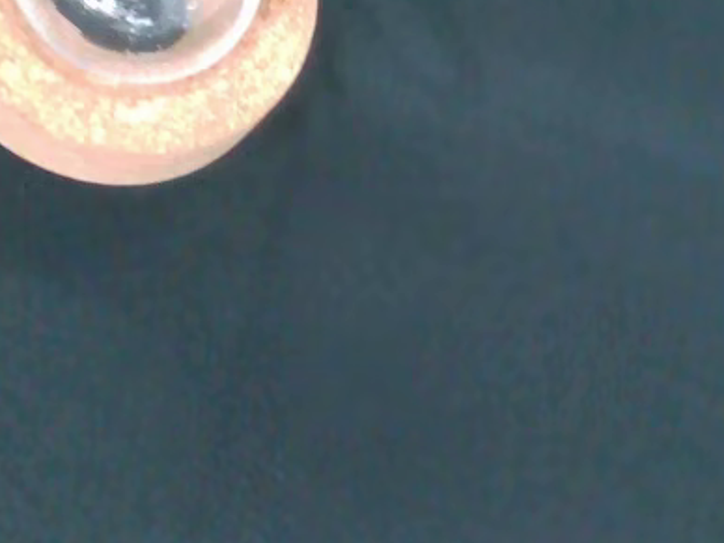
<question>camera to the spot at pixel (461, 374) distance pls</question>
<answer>11 inches, roughly.</answer>
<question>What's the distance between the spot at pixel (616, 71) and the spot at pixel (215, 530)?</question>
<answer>Around 6 inches, point to point.</answer>
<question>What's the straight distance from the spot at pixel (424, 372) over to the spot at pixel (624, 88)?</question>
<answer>approx 4 inches</answer>
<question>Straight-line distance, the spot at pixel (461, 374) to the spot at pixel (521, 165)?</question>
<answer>I'd say 2 inches.</answer>
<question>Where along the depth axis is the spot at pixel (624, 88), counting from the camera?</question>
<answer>12 inches.</answer>
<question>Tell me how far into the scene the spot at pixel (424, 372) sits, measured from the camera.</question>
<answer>11 inches or so.</answer>
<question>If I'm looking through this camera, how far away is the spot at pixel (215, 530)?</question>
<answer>About 10 inches.</answer>
